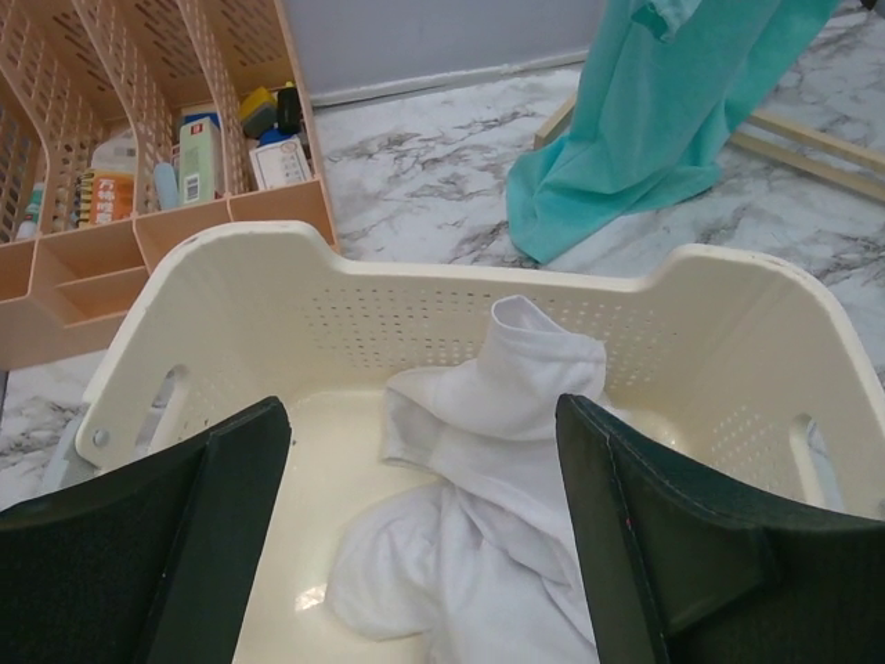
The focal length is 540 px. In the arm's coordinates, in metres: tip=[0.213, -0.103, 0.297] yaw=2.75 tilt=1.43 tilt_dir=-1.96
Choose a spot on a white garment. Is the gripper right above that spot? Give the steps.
White garment: pixel (465, 560)
Where the gripper would land: (450, 559)
Gap right in the image ≈ 0.010 m
Gap up in the image ≈ -0.001 m
Image right, in the arm's axes = (cos(yaw), sin(yaw)) = (cos(2.75), sin(2.75)) = (-0.924, 0.382)
Image up, in the arm's axes = (-sin(yaw), cos(yaw)) = (-0.382, -0.924)
Move = gap right × image right + gap up × image up = 0.010 × (-0.924, 0.382) + (-0.001) × (-0.382, -0.924) = (-0.009, 0.005) m
Target = tip + move = (0.213, -0.103) + (-0.009, 0.005) = (0.204, -0.098) m
Distance to move = √((-0.009)² + 0.005²) = 0.010 m
Lined up (within 0.02 m)? 0.010 < 0.02, so yes
